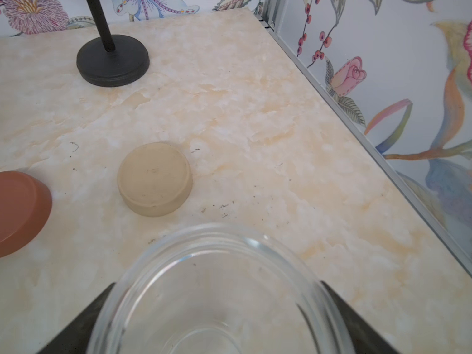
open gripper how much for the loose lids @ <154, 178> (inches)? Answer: I'd say 3.2 in.
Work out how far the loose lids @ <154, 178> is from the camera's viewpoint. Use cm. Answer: Its depth is about 23.6 cm.
